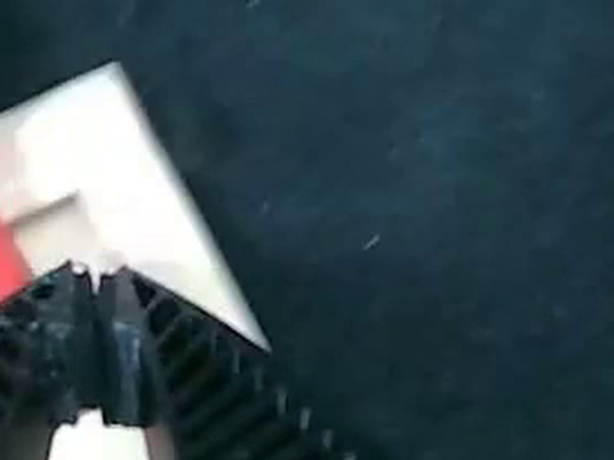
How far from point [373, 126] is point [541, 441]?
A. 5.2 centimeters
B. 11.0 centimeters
A.
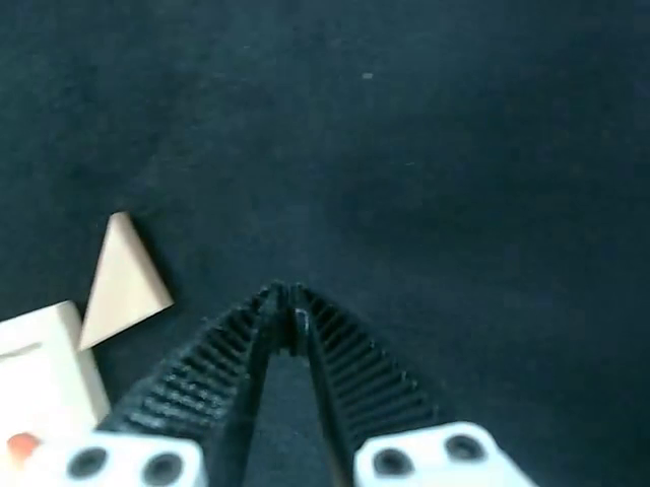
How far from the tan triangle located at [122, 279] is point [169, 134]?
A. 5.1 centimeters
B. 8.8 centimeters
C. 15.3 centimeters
A.
